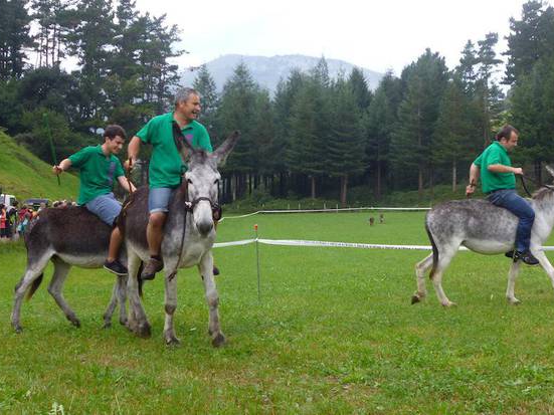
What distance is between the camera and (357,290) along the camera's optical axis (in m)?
12.3

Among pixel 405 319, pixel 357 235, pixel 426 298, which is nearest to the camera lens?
pixel 405 319

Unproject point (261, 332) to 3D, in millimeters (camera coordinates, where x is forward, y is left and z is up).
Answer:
(7882, 199, -1675)

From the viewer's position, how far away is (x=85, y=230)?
28.0 ft

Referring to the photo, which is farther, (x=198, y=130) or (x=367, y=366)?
(x=198, y=130)

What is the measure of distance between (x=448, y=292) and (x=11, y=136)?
68.2m

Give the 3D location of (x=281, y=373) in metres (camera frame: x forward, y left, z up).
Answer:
(5.89, -0.04, -1.67)

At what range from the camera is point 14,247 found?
25.3m

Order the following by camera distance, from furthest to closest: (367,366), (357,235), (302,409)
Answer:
(357,235)
(367,366)
(302,409)

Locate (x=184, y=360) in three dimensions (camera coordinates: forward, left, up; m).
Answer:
(6.45, 1.01, -1.67)

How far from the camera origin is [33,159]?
59809 millimetres

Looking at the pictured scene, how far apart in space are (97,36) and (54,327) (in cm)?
7239

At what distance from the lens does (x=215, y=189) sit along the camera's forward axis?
672 cm

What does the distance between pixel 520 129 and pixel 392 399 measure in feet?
225

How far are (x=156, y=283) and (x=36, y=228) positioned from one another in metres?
8.29

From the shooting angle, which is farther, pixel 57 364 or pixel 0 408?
pixel 57 364

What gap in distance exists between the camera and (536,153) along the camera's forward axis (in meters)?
63.8

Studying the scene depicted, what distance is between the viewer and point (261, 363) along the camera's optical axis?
6.25 metres

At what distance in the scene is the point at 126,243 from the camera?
8054 millimetres

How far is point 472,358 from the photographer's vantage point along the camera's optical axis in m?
6.09

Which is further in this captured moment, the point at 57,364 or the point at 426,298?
the point at 426,298

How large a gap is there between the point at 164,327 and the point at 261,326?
4.46 ft

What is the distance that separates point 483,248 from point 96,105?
6994 centimetres
